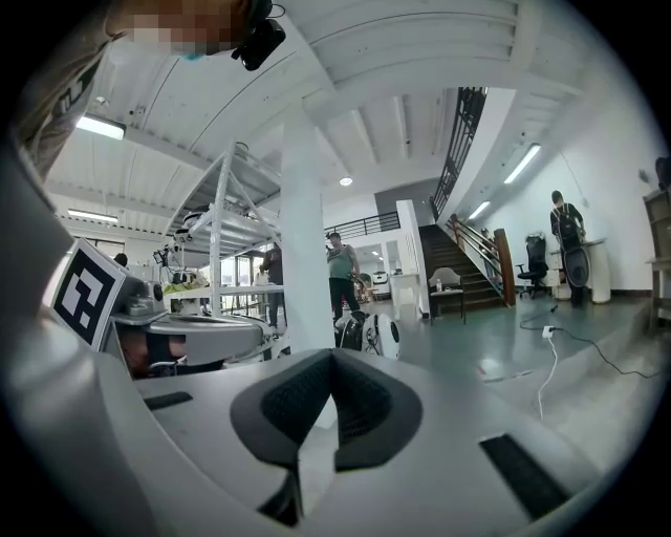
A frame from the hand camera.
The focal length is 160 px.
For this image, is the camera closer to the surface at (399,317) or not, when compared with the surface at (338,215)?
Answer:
Yes.
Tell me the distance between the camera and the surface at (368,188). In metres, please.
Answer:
6.05 meters.
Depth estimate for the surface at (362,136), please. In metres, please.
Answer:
4.15 meters.
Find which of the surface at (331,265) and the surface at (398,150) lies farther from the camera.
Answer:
The surface at (398,150).
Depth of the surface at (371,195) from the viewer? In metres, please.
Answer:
6.12 meters.
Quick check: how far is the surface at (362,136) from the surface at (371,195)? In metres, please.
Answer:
2.39 meters.
